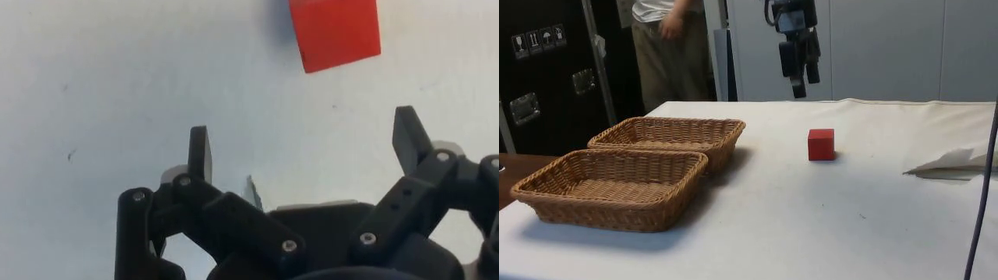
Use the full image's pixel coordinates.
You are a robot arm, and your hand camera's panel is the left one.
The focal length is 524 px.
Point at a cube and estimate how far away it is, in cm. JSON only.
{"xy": [333, 23], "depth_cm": 31.3}
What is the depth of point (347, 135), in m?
0.45
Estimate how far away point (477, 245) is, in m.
0.58
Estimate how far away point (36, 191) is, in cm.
48.5
